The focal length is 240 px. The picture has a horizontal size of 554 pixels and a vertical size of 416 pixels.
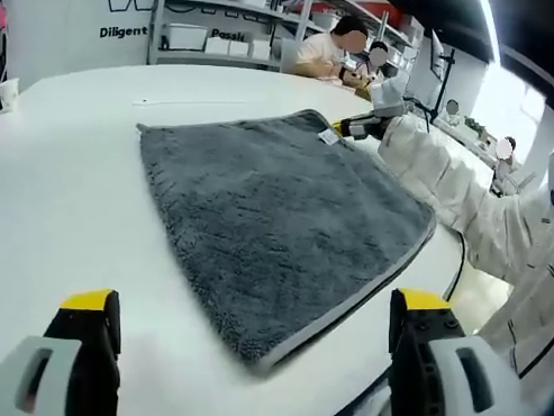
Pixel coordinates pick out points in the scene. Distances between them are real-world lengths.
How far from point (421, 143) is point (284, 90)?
57.2 cm

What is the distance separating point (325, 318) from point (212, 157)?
232 millimetres

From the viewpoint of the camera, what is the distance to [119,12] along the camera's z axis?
1383 millimetres

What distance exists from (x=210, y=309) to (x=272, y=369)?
0.198 ft

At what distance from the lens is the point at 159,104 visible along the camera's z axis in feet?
1.434

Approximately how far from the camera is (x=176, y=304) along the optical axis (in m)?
0.153

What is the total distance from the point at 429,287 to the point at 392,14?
5.418 metres

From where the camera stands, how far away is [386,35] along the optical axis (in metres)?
3.320

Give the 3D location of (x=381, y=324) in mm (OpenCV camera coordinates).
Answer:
(95, 105, 181)

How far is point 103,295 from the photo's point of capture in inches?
3.24

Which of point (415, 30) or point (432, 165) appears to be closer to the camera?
point (432, 165)

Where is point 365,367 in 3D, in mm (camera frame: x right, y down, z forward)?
(72, 125, 147)

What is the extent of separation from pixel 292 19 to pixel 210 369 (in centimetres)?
280.9

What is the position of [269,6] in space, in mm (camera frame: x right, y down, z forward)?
(-26, -2527, 2208)

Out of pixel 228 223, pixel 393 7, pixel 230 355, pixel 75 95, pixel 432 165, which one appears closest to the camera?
pixel 230 355

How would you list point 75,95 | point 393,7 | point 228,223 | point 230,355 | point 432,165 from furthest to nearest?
point 393,7
point 75,95
point 432,165
point 228,223
point 230,355

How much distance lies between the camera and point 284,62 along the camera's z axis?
153.8 cm

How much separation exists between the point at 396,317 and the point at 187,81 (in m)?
0.773

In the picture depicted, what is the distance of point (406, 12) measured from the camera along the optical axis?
3207mm

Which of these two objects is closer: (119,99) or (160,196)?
(160,196)

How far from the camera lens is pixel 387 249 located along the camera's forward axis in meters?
0.242

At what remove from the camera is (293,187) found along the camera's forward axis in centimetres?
28.7
